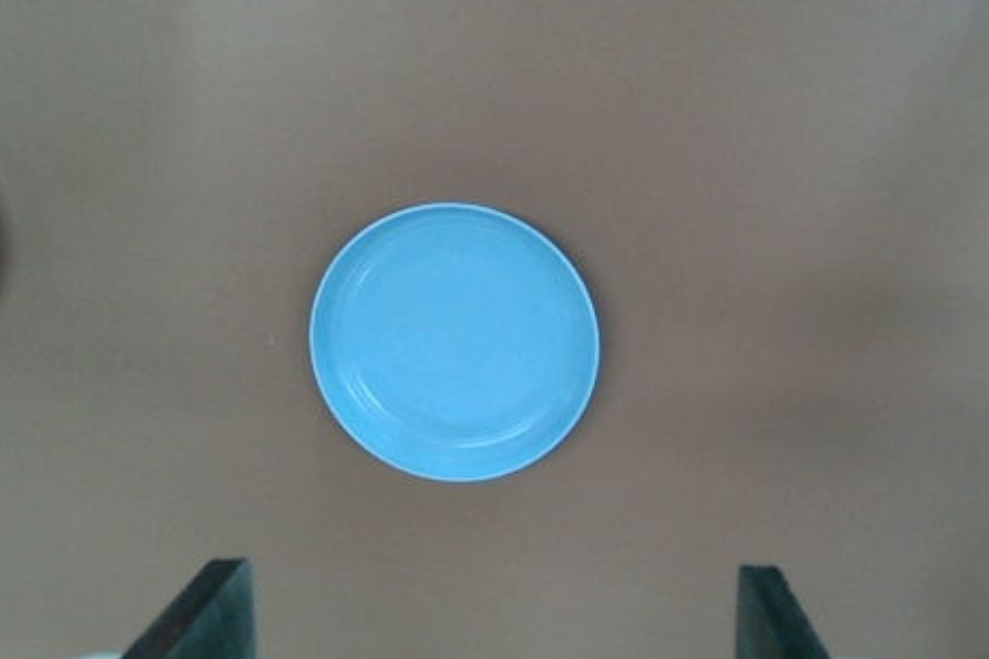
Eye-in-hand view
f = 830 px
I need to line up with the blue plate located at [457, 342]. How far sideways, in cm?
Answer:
Looks like 5.6 centimetres left.
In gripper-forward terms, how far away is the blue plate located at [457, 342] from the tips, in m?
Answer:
0.418 metres forward.
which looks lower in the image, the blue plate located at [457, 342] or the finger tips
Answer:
The finger tips are lower in the image.
